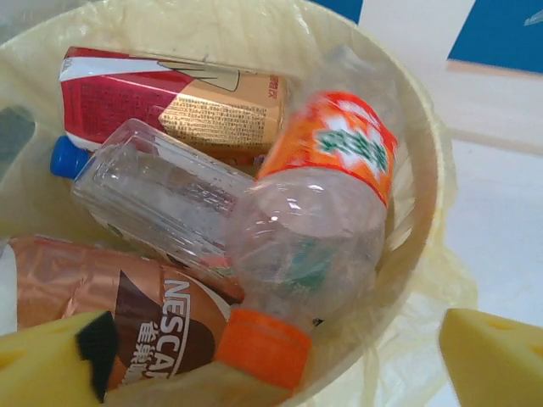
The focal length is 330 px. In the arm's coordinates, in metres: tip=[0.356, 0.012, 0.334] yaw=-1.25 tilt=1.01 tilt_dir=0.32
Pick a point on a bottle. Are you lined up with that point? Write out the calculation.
Bottle: pixel (306, 259)
Going straight down, the gripper lands at: (276, 389)
Error right in the picture ≈ 0.012 m
Error up in the picture ≈ 0.032 m
Picture right, in the arm's axes = (cos(yaw), sin(yaw)) = (cos(-1.25), sin(-1.25)) = (0.315, -0.949)
Picture up, in the arm's axes = (-sin(yaw), cos(yaw)) = (0.949, 0.315)
Move = error right × picture right + error up × picture up = 0.012 × (0.315, -0.949) + 0.032 × (0.949, 0.315) = (0.034, -0.001) m
Target = tip + move = (0.356, 0.012) + (0.034, -0.001) = (0.390, 0.011) m
Distance to move = √(0.034² + (-0.001)²) = 0.034 m
Lined up (within 0.02 m)? 0.034 ≥ 0.02, so no
